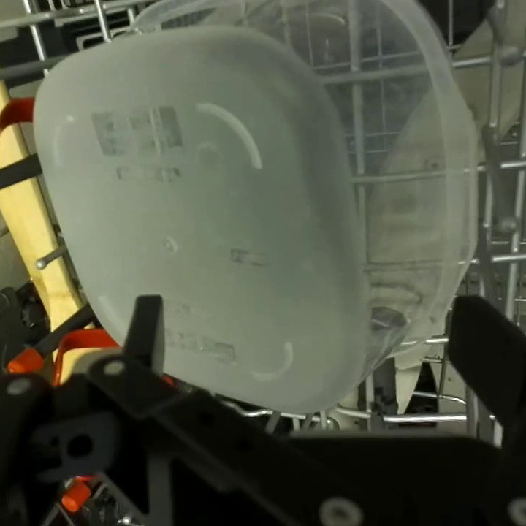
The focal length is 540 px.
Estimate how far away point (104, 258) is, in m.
0.22
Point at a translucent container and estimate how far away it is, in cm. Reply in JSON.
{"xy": [260, 165], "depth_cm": 15.9}
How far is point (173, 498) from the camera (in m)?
0.10
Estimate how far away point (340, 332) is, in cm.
17.5
